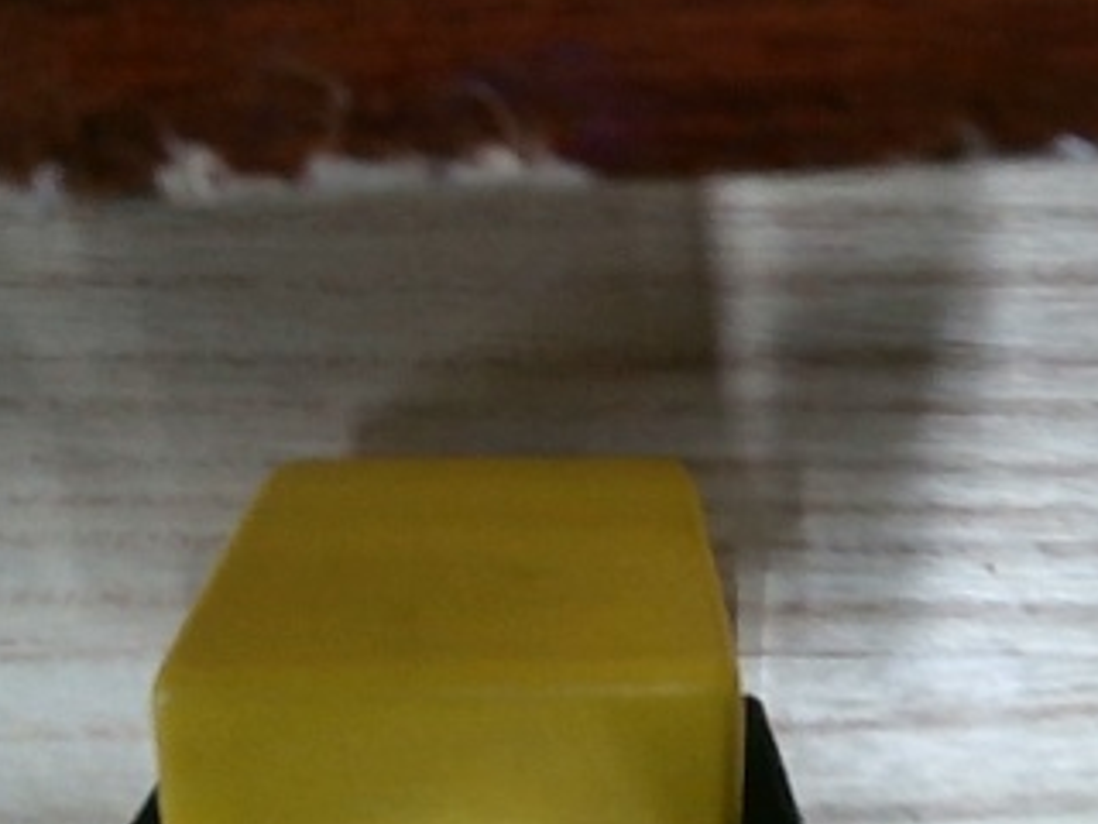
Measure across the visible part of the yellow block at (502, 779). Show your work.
Real span ≈ 4.9 cm
Edge pixels: (162, 779), (739, 779)
Span in pixels = 739 - 162 = 577 px
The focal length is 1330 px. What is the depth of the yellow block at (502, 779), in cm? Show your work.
Depth = focal length · real span / span in pixels = 1330 · 4.9 / 577 = 11.3 cm
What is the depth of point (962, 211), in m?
0.152
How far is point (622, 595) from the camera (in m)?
0.125
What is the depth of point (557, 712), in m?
0.111
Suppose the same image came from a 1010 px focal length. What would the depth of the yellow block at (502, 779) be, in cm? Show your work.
Depth = focal length · real span / span in pixels = 1010 · 4.9 / 577 = 8.6 cm
